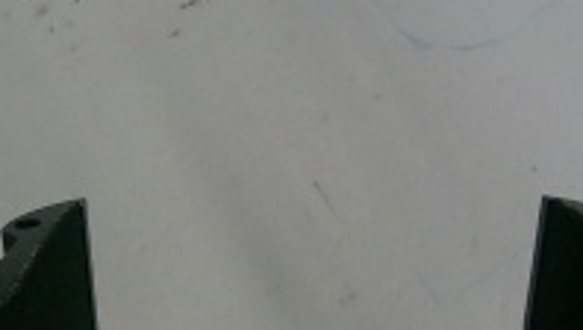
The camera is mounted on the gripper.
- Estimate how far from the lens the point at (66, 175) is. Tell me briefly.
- The point at (66, 175) sits about 0.249 m away.
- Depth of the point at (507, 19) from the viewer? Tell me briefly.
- 0.270 m from the camera.
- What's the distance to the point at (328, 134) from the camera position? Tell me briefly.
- That's 0.256 m.
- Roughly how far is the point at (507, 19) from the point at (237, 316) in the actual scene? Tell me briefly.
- It's about 0.162 m.
